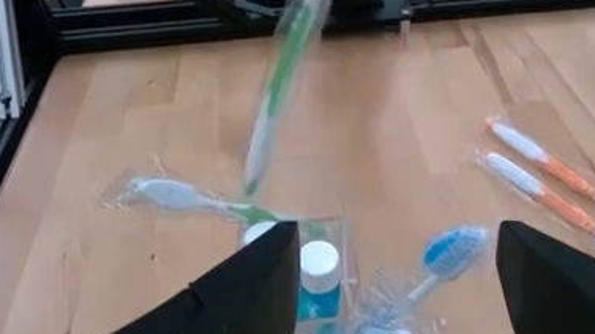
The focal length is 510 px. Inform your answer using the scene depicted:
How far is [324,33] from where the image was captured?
1.953 ft

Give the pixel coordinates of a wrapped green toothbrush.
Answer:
(286, 54)

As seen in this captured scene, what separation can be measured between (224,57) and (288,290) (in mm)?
519

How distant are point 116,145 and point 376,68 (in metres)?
0.272

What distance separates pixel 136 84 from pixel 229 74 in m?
0.098

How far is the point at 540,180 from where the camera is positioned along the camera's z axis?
418 millimetres

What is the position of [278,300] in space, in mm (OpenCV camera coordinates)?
(-3, 22, 85)

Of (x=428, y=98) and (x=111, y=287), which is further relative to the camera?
(x=428, y=98)

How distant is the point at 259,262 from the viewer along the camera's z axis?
0.084 m

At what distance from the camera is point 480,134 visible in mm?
463

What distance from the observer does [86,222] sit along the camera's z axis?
0.439 metres

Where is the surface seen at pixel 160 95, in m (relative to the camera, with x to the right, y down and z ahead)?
(-0.139, -0.074, 0.546)

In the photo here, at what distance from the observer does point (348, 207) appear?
0.421 m

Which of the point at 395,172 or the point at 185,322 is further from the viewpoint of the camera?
the point at 395,172

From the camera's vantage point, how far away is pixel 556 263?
0.079 meters

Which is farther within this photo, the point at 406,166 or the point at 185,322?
the point at 406,166

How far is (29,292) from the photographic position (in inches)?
15.67

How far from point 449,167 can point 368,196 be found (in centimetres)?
7.8
